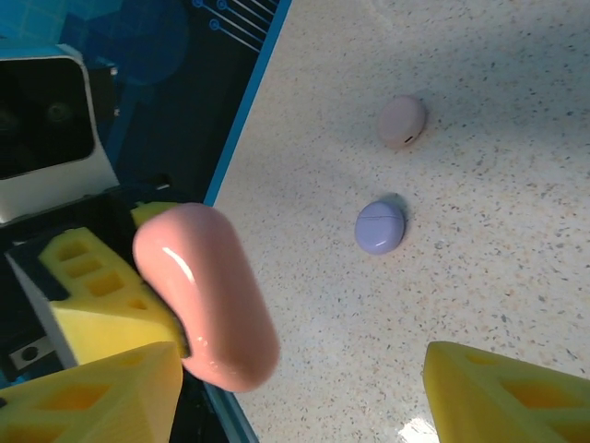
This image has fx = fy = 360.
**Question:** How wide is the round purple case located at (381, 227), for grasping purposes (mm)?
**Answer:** The round purple case located at (381, 227): about 46 mm.

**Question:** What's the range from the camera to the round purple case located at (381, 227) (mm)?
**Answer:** 315 mm from the camera.

